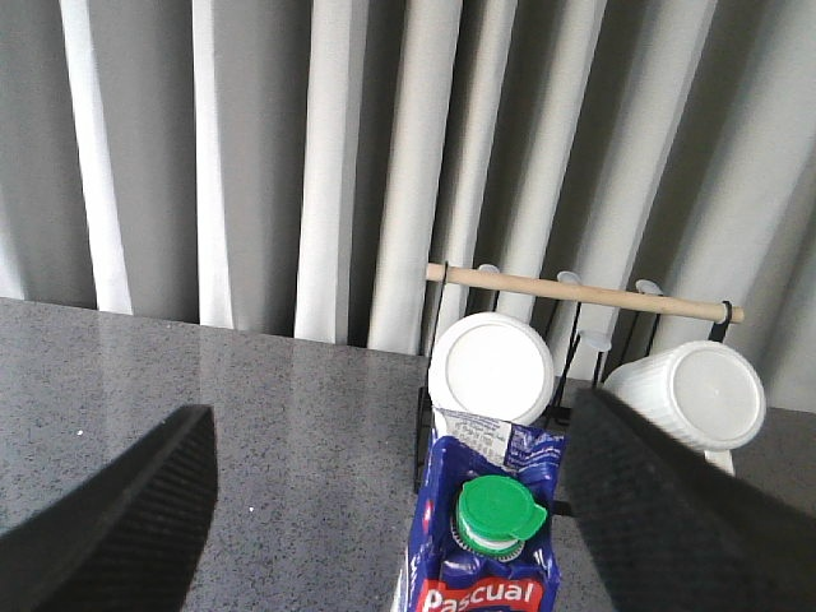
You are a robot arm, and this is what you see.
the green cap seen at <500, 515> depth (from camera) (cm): 25
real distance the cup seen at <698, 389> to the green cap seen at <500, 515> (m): 0.24
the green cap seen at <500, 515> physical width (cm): 3
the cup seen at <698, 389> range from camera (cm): 43
